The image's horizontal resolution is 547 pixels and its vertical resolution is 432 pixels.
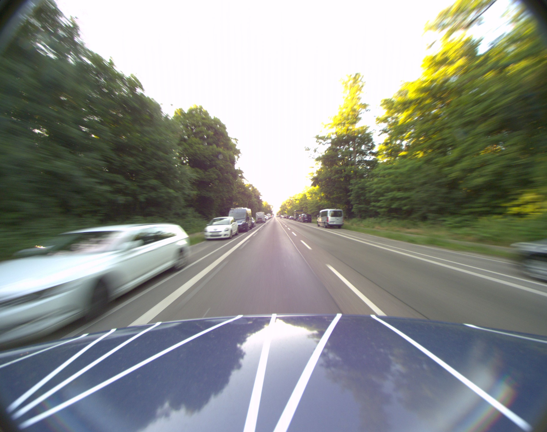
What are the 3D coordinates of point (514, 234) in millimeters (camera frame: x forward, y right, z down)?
(9678, 12081, 846)

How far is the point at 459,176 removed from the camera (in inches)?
584

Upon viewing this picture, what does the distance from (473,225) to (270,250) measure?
13.6m

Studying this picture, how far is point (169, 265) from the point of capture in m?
5.13

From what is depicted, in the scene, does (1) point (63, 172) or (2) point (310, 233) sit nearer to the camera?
(1) point (63, 172)

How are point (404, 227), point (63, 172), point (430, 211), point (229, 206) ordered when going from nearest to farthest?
1. point (63, 172)
2. point (430, 211)
3. point (404, 227)
4. point (229, 206)

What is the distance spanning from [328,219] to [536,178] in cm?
1469

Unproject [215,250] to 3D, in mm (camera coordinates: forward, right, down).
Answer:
(10000, -3076, 1668)

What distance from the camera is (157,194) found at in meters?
15.8

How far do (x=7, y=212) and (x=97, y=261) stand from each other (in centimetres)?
836

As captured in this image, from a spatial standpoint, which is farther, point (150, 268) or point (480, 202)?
point (480, 202)

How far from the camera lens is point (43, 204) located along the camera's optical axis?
9386 millimetres

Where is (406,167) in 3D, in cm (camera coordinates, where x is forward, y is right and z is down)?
(1732, 1190, -459)

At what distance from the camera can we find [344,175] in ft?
99.3

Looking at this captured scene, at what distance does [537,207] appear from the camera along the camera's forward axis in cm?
1069

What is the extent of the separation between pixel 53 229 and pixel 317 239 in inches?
553

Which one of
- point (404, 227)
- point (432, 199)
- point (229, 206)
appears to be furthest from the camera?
point (229, 206)

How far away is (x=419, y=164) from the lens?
17.4 metres

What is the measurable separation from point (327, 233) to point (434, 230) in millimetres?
8291

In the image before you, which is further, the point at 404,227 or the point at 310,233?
the point at 404,227

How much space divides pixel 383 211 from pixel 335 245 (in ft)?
56.0

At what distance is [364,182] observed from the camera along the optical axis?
27928 mm

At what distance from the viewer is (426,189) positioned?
584 inches
